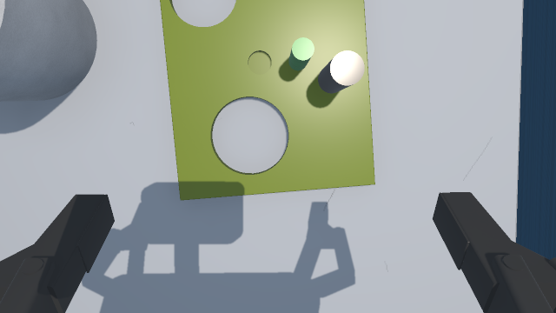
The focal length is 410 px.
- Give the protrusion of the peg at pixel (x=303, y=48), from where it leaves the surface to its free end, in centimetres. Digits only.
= 4.6
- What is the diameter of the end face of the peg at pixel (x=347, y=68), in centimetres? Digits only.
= 1.9
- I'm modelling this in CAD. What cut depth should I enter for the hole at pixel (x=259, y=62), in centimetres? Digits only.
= 0.4
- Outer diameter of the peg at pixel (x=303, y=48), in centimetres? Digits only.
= 1.3
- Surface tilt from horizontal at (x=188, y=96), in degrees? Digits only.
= 0
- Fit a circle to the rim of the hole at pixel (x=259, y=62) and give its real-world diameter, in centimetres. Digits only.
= 1.6
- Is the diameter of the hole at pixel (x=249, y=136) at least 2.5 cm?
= yes
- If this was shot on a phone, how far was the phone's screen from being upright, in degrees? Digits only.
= 85
